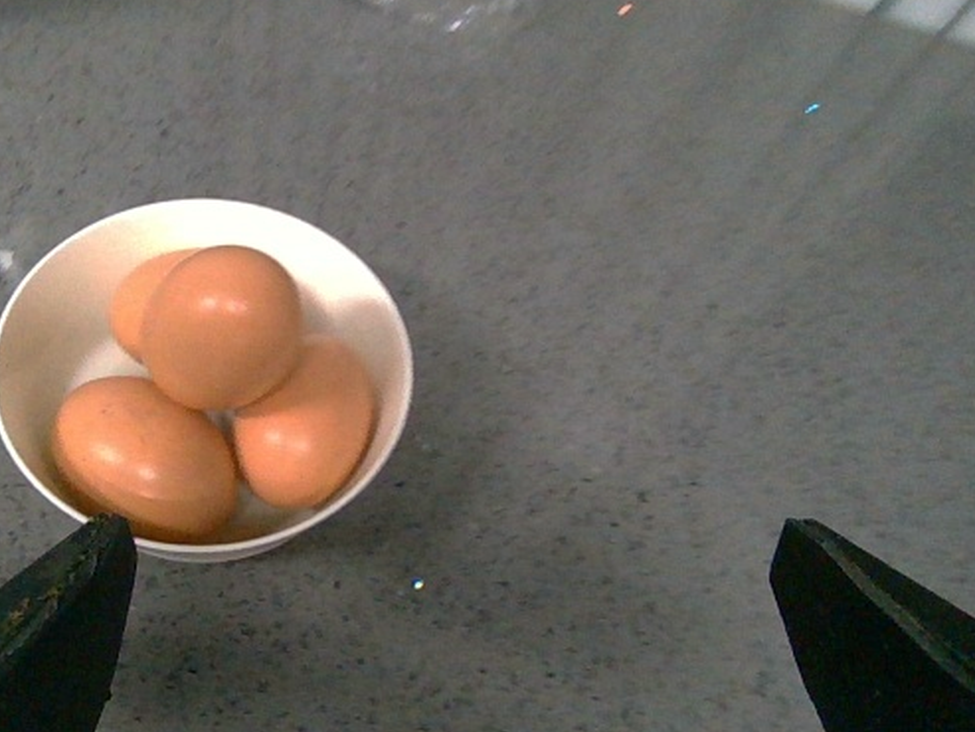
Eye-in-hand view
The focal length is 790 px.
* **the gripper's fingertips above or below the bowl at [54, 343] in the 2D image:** below
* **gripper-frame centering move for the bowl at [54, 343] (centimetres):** 10.6 to the left / 4.4 down
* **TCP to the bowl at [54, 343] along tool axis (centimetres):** 13.3
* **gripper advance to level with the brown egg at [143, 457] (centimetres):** 9.2
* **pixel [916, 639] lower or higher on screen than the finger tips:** lower
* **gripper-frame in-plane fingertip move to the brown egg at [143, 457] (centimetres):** 7.0 to the left / 5.7 down
